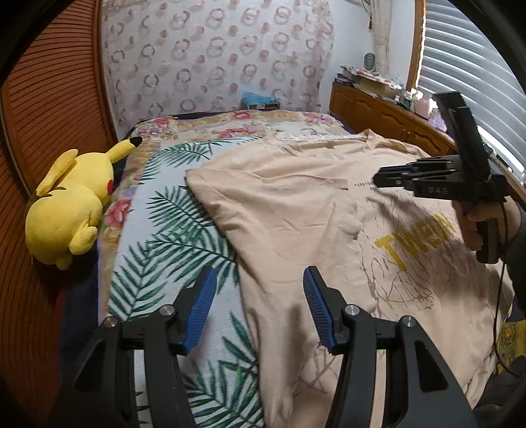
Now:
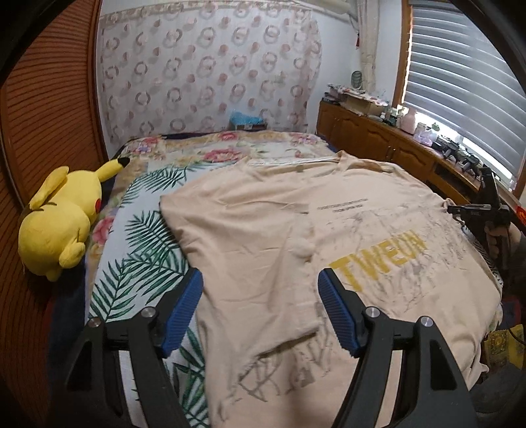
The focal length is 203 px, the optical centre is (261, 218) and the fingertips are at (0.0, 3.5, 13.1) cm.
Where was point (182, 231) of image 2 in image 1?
[219, 205]
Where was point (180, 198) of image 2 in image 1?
[209, 171]
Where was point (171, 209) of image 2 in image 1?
[202, 183]
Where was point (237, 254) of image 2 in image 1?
[282, 231]
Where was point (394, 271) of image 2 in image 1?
[431, 251]
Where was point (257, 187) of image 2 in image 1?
[291, 161]
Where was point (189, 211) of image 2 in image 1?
[223, 184]
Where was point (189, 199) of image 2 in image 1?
[220, 172]
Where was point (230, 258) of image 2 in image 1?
[275, 235]
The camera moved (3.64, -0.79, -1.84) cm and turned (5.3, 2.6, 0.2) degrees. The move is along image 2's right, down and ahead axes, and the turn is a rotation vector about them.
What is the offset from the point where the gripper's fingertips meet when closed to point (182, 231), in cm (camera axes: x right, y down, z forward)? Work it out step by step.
Same point in image 1: (219, 205)
Lens distortion: too large to triangulate
Estimated depth ≈ 21.5 cm
Right of the camera ≈ -8.8 cm
Down from the camera ≈ 1.4 cm
From the fingertips = (right, down, depth) − fingertips = (-8.8, 1.4, 21.5) − (0.0, 3.5, 13.1) = (-8.8, -2.1, 8.4) cm
Is that point where the fingertips would close? no
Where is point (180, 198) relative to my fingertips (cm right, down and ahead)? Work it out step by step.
Same point in image 1: (209, 171)
Lens distortion: too large to triangulate
Estimated depth ≈ 26.2 cm
Right of the camera ≈ -11.2 cm
Down from the camera ≈ -2.8 cm
From the fingertips = (right, down, depth) − fingertips = (-11.2, -2.8, 26.2) − (0.0, 3.5, 13.1) = (-11.2, -6.3, 13.1) cm
Is that point where the fingertips would close? no
